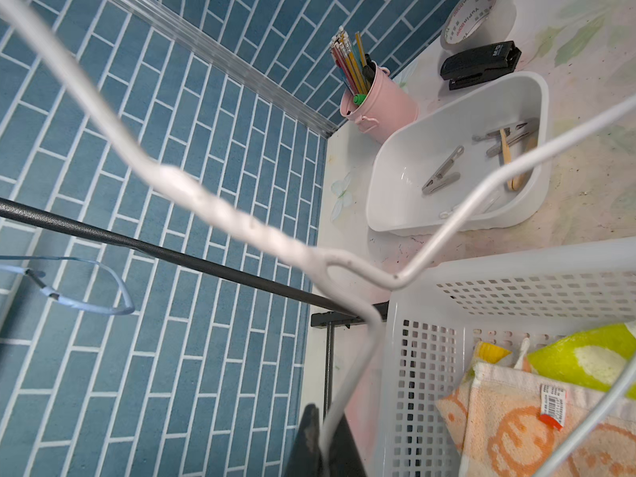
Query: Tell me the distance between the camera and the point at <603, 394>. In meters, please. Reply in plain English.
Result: The depth of the point at <603, 394> is 0.188 metres.
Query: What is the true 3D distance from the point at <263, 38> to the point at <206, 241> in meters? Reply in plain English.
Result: The point at <263, 38> and the point at <206, 241> are 0.450 metres apart.
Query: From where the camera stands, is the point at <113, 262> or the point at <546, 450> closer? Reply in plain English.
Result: Of the point at <113, 262> and the point at <546, 450>, the one in front from the camera's view is the point at <546, 450>.
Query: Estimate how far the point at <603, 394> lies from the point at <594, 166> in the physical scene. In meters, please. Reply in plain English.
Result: The distance from the point at <594, 166> to the point at <603, 394> is 0.210 metres.
